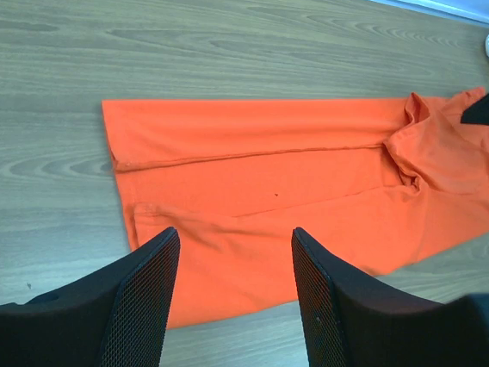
1. Test item: indicate whether the t-shirt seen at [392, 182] is located left or right of the gripper.
right
2. how far ahead of the gripper tips is the t-shirt along its axis
(in metres)
0.220
